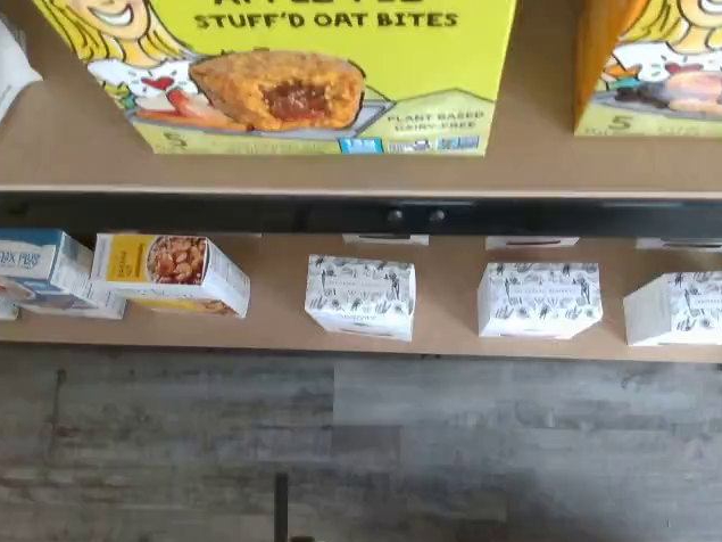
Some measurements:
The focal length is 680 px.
the green box at pixel (305, 79) camera distance (cm): 26
the point at (632, 400) depth (from camera) (cm): 97
range to the point at (382, 223) (cm): 35
which nearer the point at (417, 239) vs the point at (135, 171): point at (135, 171)
range to the point at (122, 392) (cm): 104
distance camera to the point at (538, 418) (cm): 97
d(the point at (541, 113), the point at (122, 392)) (cm): 89
the point at (541, 113) range from camera (cm): 31
